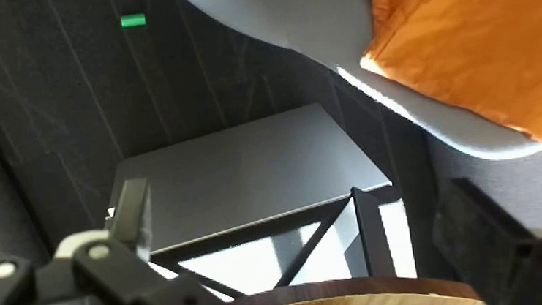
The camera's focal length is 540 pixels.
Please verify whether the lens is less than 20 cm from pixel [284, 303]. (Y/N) N
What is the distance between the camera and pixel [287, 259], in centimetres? roughly 96.9 cm
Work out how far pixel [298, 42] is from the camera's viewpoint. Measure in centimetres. roughly 96.7 cm
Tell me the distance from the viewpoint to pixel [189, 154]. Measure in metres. roughly 1.329 m
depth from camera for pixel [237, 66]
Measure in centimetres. roughly 143.1 cm
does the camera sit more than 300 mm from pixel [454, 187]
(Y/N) N
